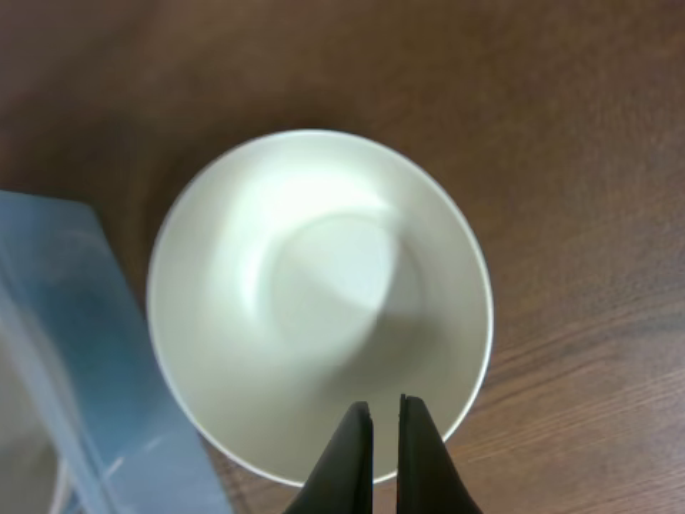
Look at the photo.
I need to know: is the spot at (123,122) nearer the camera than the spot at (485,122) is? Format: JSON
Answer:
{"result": false}
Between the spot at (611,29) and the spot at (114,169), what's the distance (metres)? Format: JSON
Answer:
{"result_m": 0.313}
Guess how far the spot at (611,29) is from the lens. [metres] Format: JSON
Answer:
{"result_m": 0.229}
